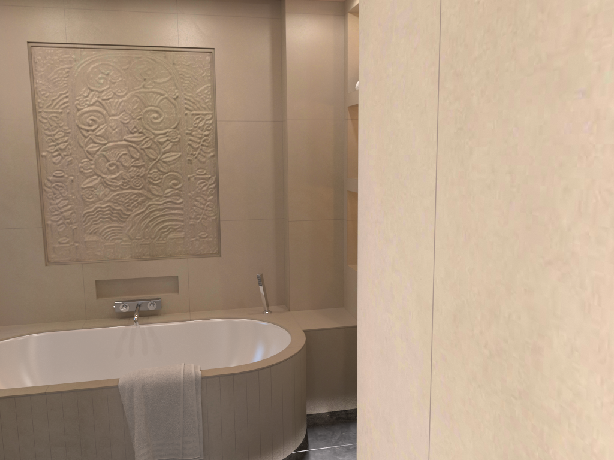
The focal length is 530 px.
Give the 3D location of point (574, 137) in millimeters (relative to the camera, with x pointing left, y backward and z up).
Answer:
(-143, -283, 49)

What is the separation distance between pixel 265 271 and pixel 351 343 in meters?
0.78

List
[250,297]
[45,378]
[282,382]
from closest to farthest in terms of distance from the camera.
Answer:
[282,382] → [45,378] → [250,297]

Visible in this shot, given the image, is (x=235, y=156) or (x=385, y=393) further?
(x=235, y=156)

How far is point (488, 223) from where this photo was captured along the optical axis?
37cm

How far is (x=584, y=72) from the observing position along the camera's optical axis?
0.90 feet

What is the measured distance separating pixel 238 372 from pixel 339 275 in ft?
3.95

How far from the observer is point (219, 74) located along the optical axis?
3338 mm

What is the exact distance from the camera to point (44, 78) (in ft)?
10.3

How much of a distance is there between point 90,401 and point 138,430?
0.85ft

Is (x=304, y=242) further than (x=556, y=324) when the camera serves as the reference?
Yes

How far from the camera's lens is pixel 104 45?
10.4 ft

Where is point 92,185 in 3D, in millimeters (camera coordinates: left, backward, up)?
(1323, -3282, 276)

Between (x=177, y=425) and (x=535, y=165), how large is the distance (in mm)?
2447

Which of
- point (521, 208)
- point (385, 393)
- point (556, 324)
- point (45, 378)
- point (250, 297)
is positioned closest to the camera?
point (556, 324)

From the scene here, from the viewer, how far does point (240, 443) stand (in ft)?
8.50

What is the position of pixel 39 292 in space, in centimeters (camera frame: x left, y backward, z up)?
(165, -328, -39)

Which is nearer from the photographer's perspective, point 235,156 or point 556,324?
point 556,324

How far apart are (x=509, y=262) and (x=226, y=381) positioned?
92.5 inches

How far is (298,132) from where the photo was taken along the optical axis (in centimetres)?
335

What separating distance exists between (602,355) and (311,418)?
309 centimetres

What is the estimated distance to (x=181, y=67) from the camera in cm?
331

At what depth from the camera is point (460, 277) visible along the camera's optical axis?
0.41 metres
